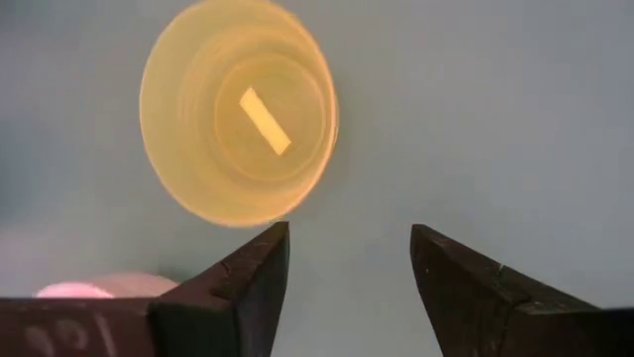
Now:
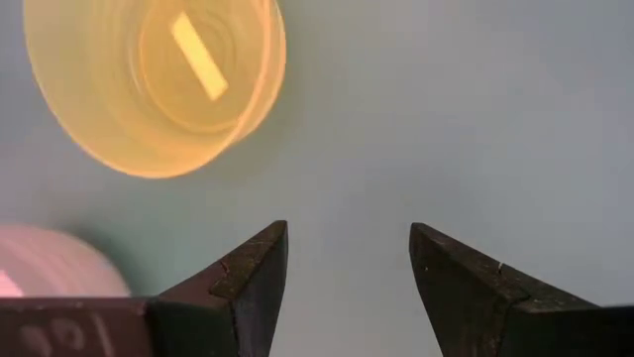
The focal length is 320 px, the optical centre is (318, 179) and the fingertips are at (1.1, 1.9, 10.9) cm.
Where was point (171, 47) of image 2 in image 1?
[241, 116]
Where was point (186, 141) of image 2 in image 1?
[260, 190]
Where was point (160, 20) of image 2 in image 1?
[231, 95]
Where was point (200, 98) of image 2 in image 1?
[267, 154]
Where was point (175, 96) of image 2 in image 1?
[247, 154]
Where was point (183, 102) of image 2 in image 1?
[254, 158]
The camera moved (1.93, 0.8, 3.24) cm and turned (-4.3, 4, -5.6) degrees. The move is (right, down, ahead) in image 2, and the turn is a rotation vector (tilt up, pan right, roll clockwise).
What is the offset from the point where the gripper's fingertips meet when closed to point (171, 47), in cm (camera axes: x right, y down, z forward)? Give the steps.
Same point in image 1: (241, 116)
Lens distortion: small
Corrected for the turn = (241, 116) rotated by (4.3, -4, 5.6) degrees = (223, 81)
Parallax in x = 223 - 171 = 52 px
Pixels from centre = 223 - 318 = -95 px
Depth = (focal length * move right - pixels from centre * move ahead) / parallax = (320 * 1.93 - (-95) * 3.24) / 52 = (617.6 - (-307.8)) / 52 = 925.4 / 52 = 17.8 cm
Right of the camera: about -8.3 cm
Down from the camera: about -7.5 cm
From the fingertips = (right, down, depth) - fingertips = (-8.3, -7.5, 17.8) - (1.1, 1.9, 10.9) = (-9.4, -9.4, 6.9) cm
Is that point where the fingertips would close? no
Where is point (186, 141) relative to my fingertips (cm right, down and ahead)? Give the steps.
Same point in image 1: (260, 190)
Lens distortion: small
Corrected for the turn = (260, 190) rotated by (4.3, -4, 5.6) degrees = (237, 159)
Parallax in x = 237 - 186 = 51 px
Pixels from centre = 237 - 318 = -81 px
Depth = (focal length * move right - pixels from centre * move ahead) / parallax = (320 * 1.93 - (-81) * 3.24) / 51 = (617.6 - (-262.44)) / 51 = 880.04 / 51 = 17.3 cm
Right of the camera = (x - centre x) * depth / focal length = (186 - 318) * 17.3 / 320 = -7.1 cm
Down from the camera = (y - centre y) * depth / focal length = (141 - 179) * 17.3 / 320 = -2.1 cm
From the fingertips = (right, down, depth) - fingertips = (-7.1, -2.1, 17.3) - (1.1, 1.9, 10.9) = (-8.2, -4.0, 6.4) cm
Is that point where the fingertips would close? no
